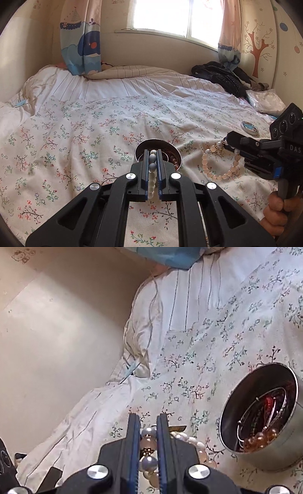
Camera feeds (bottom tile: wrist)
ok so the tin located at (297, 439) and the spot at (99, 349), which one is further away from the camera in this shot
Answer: The spot at (99, 349).
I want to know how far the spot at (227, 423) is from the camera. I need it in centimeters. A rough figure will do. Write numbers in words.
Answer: Twenty-six centimetres.
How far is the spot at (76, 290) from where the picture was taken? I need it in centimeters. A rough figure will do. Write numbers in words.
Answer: One hundred fifteen centimetres.
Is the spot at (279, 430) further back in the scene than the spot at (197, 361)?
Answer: No.
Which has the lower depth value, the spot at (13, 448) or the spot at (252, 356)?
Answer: The spot at (252, 356).
